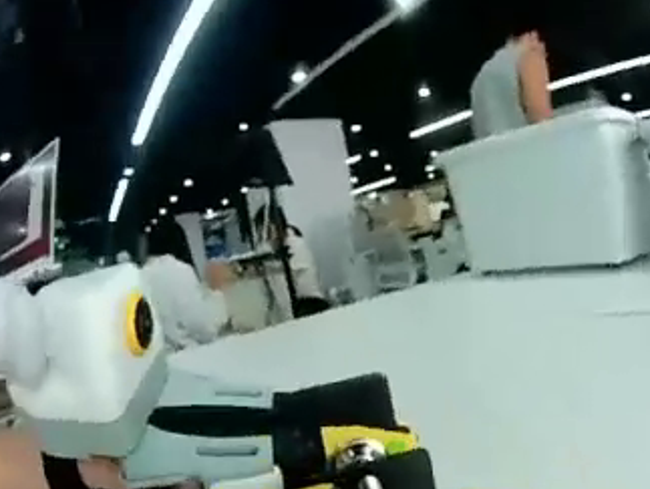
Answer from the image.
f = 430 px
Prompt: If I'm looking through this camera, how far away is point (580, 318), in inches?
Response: I'd say 15.0 in.

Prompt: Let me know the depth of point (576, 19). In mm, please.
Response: Roughly 3326 mm.

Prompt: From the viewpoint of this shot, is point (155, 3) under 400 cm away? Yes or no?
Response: Yes

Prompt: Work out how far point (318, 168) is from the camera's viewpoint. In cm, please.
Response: Roughly 466.9 cm.

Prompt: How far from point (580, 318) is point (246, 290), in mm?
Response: Somewhere around 1724 mm.

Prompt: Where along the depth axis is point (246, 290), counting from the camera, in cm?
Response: Roughly 197.6 cm.

